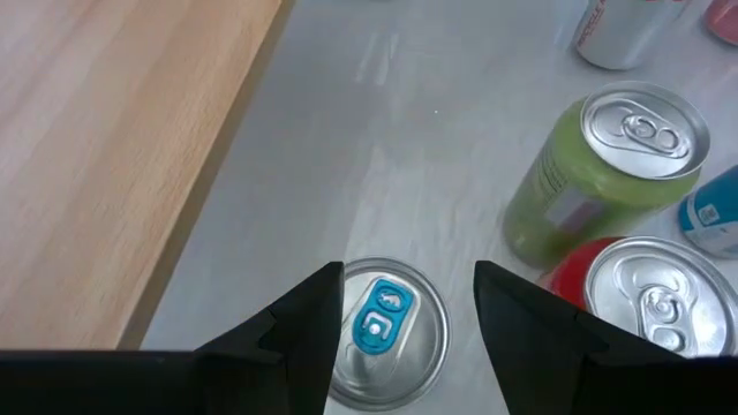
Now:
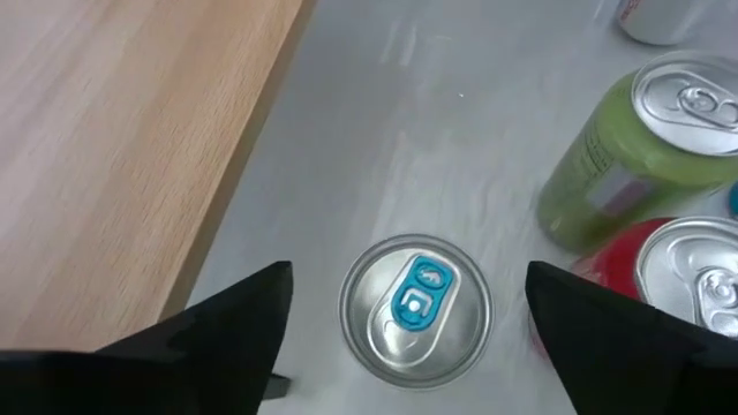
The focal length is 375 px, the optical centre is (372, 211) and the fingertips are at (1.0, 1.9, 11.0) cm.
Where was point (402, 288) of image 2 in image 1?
[364, 311]
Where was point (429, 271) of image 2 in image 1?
[389, 294]
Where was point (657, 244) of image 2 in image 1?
[605, 263]
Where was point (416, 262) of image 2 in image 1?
[377, 285]
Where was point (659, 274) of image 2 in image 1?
[606, 292]
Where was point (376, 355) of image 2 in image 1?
[338, 380]
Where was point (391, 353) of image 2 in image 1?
[352, 377]
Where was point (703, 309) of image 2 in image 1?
[645, 324]
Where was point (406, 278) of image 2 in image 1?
[367, 301]
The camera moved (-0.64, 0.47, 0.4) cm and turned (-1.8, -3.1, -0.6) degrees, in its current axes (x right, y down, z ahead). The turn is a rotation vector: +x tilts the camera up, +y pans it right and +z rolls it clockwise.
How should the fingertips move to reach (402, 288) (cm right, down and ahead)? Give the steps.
Same point in image 1: (364, 311)
Lens distortion: small
Corrected for the turn = (364, 311) rotated by (1.8, 3.1, 0.6) degrees = (383, 299)
Shift in x = 383 - 402 = -19 px
Pixels from centre = 383 - 372 = 11 px
Depth = (focal length × move right - pixels from centre × move ahead) / shift = (375 × (-0.64) - 11 × 0.4) / (-19) = (-240 - 4.4) / (-19) = -244.4 / (-19) = 12.9 cm
Right of the camera = (x - centre x) × depth / focal length = (402 - 372) × 12.9 / 375 = 1.0 cm
Down from the camera = (y - centre y) × depth / focal length = (288 - 211) × 12.9 / 375 = 2.6 cm
Offset = (right, down, depth) - fingertips = (1.0, 2.6, 12.9) - (1.0, 1.9, 11.0) = (0.0, 0.7, 1.9) cm
Would closing now pinch that exact spot? maybe
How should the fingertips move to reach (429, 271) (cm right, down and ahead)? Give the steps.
Same point in image 1: (389, 294)
Lens distortion: small
Corrected for the turn = (389, 294) rotated by (1.8, 3.1, 0.6) degrees = (408, 282)
Shift in x = 408 - 429 = -21 px
Pixels from centre = 408 - 372 = 36 px
Depth = (focal length × move right - pixels from centre × move ahead) / shift = (375 × (-0.64) - 36 × 0.4) / (-21) = (-240 - 14.4) / (-21) = -254.4 / (-21) = 12.1 cm
Right of the camera = (x - centre x) × depth / focal length = (429 - 372) × 12.1 / 375 = 1.8 cm
Down from the camera = (y - centre y) × depth / focal length = (271 - 211) × 12.1 / 375 = 1.9 cm
Offset = (right, down, depth) - fingertips = (1.8, 1.9, 12.1) - (1.0, 1.9, 11.0) = (0.8, 0.0, 1.1) cm
Would closing now pinch that exact spot? maybe
